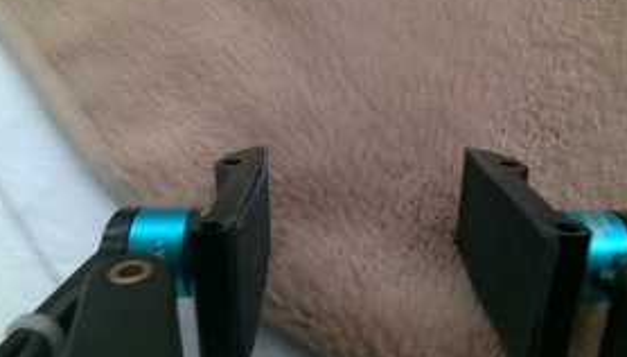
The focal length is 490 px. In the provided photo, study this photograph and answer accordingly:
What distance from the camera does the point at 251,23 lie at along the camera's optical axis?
0.14 meters

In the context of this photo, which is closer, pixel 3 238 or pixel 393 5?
pixel 3 238

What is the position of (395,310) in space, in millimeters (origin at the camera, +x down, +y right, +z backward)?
(28, 18, -105)

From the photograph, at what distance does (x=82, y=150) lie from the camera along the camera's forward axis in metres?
0.12

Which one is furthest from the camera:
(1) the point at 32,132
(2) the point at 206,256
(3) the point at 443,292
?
(1) the point at 32,132

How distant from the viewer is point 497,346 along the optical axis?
0.09 m

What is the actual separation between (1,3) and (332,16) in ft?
0.33

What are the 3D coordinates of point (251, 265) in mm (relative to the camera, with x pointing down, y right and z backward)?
(14, -10, -79)

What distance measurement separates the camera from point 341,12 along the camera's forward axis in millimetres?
143

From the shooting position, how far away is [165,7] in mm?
146

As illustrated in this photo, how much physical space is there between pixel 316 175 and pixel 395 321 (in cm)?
3.6

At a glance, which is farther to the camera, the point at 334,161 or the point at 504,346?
the point at 334,161

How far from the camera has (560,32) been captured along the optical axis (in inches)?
5.18

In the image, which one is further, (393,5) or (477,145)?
(393,5)

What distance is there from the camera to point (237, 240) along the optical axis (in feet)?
0.23

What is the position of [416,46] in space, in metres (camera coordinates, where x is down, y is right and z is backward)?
(-0.037, 0.029, -0.137)

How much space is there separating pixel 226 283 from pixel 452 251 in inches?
1.80

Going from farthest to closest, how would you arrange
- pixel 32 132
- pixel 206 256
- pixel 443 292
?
pixel 32 132
pixel 443 292
pixel 206 256

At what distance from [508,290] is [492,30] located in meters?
0.08

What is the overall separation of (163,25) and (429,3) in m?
0.08

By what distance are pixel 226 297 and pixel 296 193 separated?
40 mm

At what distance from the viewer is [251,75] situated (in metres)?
0.13

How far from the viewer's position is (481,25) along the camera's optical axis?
13.4 centimetres
